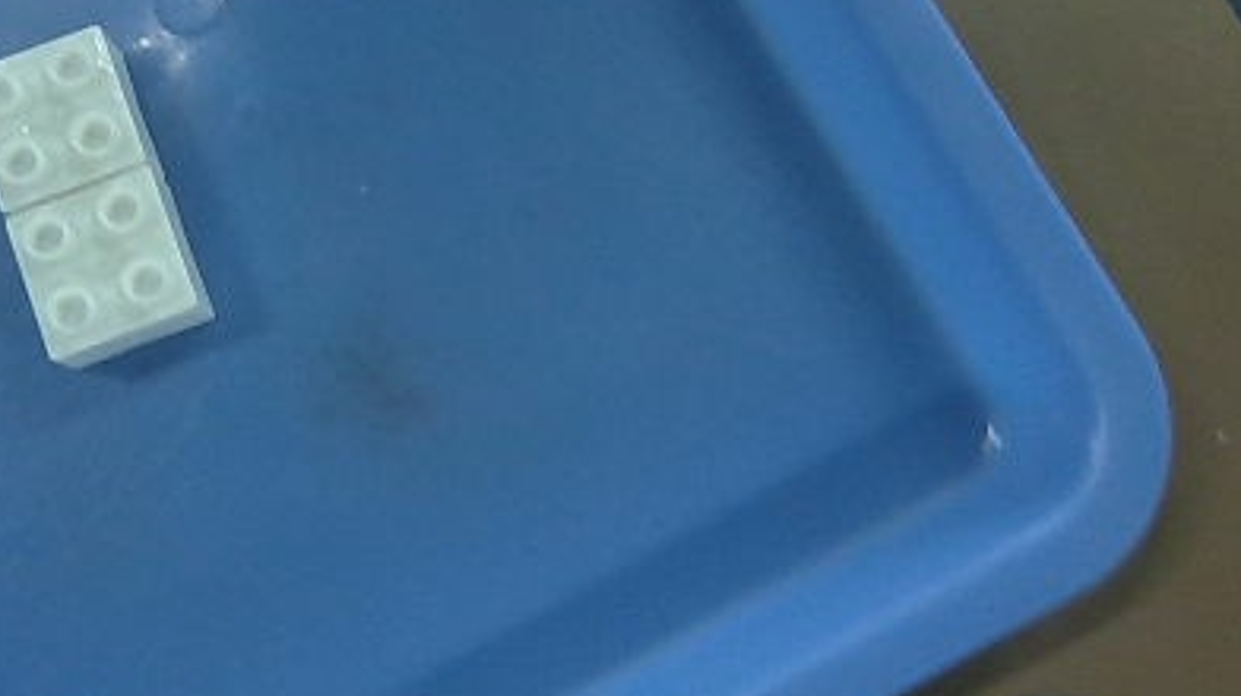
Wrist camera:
how wide would u say the white block seen at [109, 273] is
I need it in cm.
About 3.3 cm.
If I drew a straight line from the white block seen at [109, 273] to the blue tray seen at [666, 384], how long would it be? I need it in cm.
About 11.9 cm.
